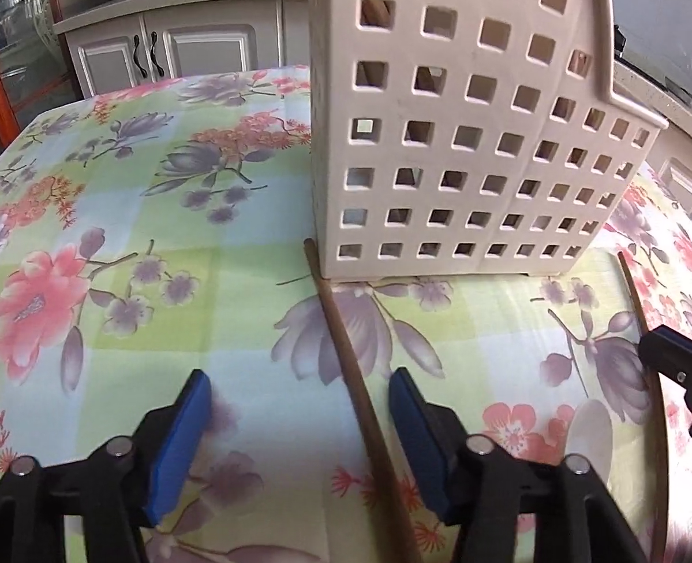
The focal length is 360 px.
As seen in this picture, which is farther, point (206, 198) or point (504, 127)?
point (206, 198)

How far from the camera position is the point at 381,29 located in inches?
2.93

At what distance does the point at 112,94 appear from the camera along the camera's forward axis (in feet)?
0.999

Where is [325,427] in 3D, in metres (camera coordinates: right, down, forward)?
(-0.007, 0.053, 0.122)

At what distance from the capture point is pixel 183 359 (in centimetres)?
13.1

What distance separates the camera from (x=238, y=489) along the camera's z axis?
0.340 ft

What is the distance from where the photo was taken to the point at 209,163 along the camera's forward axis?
21.5cm

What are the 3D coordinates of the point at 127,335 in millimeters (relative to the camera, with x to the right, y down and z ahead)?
(-95, 24, 134)

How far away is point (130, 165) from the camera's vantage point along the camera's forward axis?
212 millimetres

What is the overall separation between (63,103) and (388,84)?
1.457 meters

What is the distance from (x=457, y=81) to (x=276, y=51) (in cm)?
68.9

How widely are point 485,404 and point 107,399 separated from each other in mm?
154

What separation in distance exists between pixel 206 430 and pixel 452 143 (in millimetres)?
131

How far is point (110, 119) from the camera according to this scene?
0.859ft

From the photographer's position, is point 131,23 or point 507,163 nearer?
point 507,163

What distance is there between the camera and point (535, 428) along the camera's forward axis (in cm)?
12.7

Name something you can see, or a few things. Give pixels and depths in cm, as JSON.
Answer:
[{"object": "cream perforated utensil caddy", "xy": [464, 138], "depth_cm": 10.7}]

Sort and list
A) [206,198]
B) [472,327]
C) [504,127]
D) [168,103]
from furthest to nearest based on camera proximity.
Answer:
[168,103]
[206,198]
[472,327]
[504,127]
